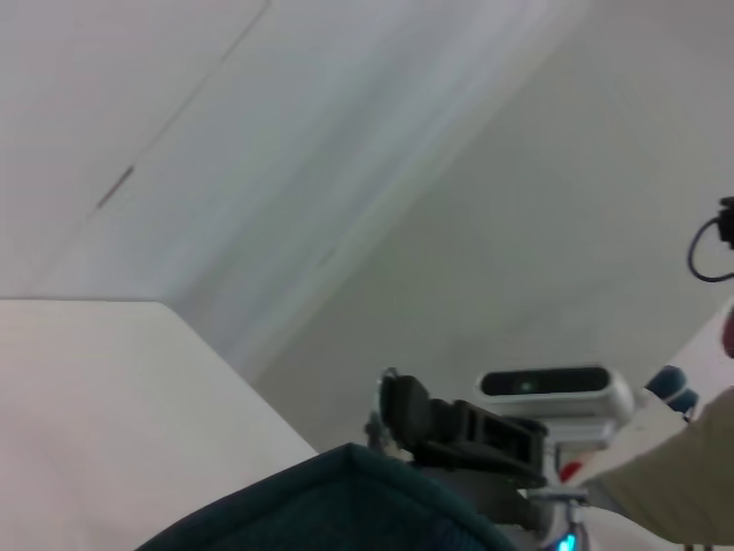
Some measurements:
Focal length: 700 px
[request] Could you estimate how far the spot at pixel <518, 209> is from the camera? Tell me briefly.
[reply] The spot at pixel <518, 209> appears at a camera distance of 159 cm.
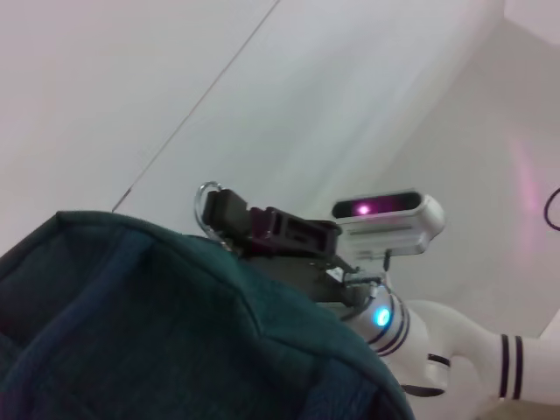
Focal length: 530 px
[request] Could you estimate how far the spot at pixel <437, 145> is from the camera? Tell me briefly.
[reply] The spot at pixel <437, 145> appears at a camera distance of 169 cm.
